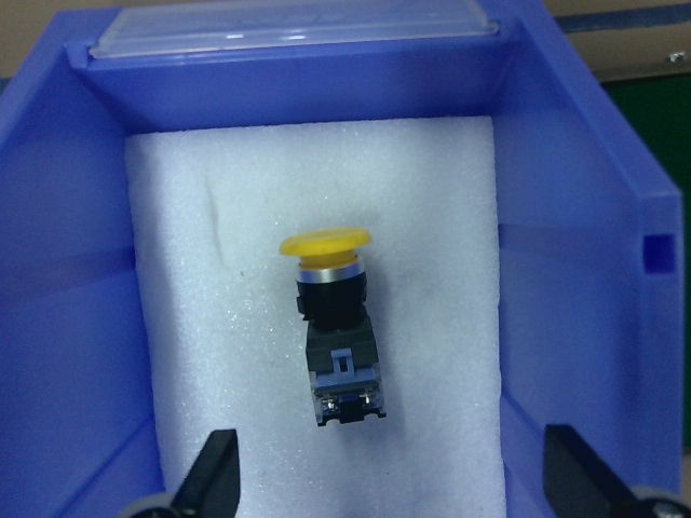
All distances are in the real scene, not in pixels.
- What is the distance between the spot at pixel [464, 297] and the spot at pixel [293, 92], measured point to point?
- I'd say 12.5 cm.
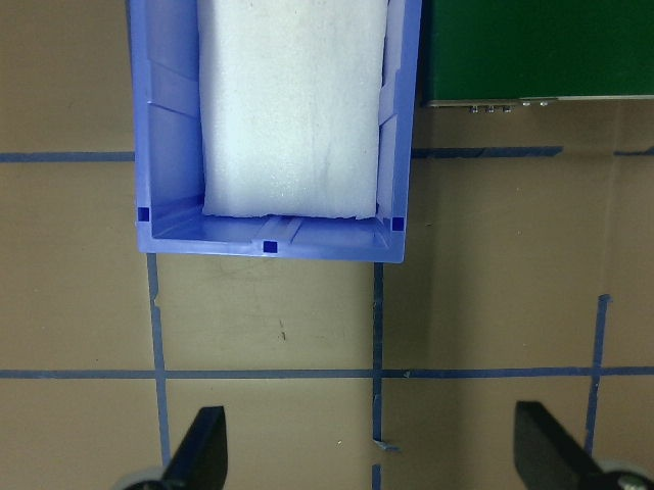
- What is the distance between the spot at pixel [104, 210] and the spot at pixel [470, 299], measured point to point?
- I'd say 39.8 cm.
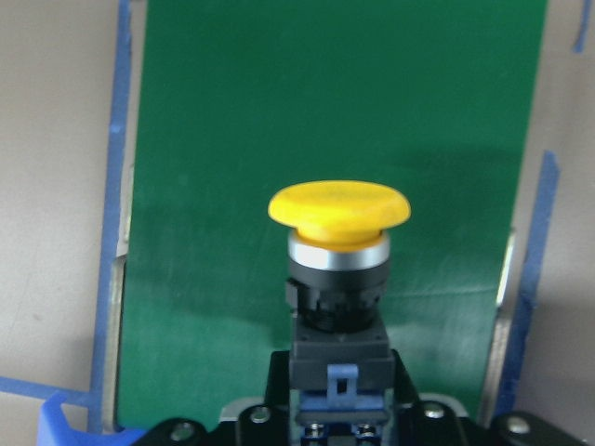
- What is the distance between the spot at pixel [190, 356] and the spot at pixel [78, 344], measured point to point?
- I'd say 11.3 cm.
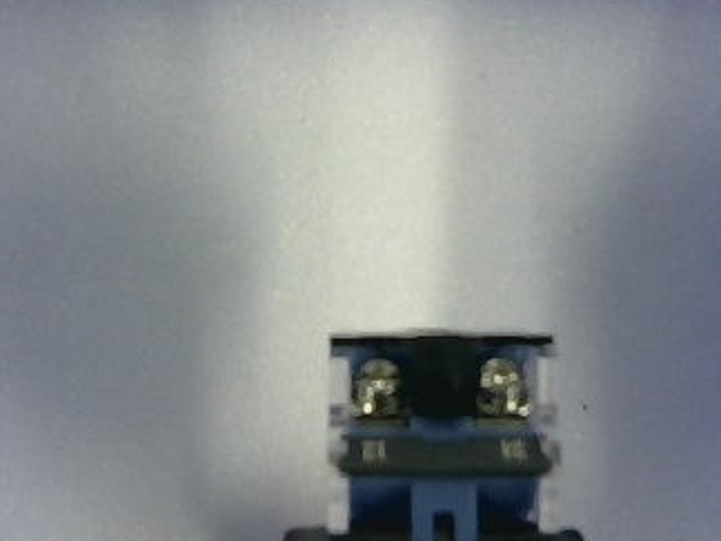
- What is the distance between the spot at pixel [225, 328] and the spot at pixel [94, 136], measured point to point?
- I'd say 5.0 cm.
